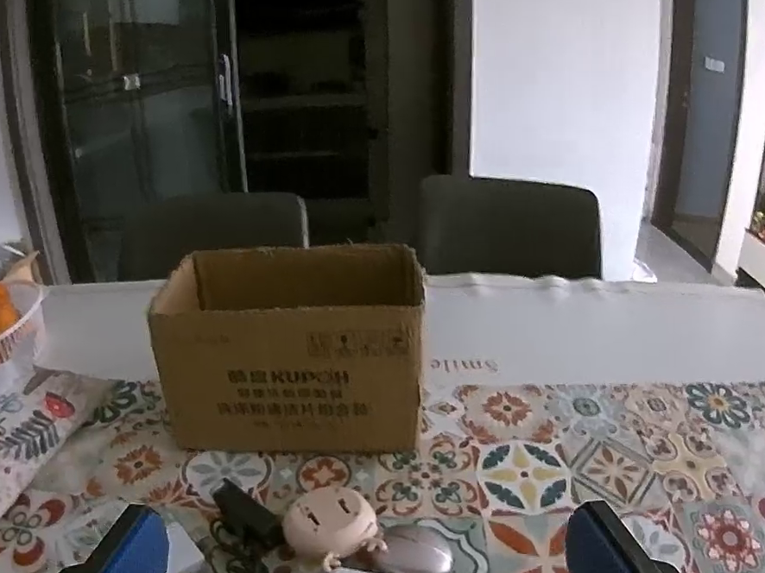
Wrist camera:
To help a person at the camera spot the patterned tissue pouch, should I tell them it's left or right of the silver mouse?
Left
Reading this photo left to right like a line of text, which comes first, the silver mouse or the patterned tissue pouch?
The patterned tissue pouch
Trimming the image from the top edge downward, which of the patterned tissue pouch or the silver mouse stays visible longer?
The silver mouse
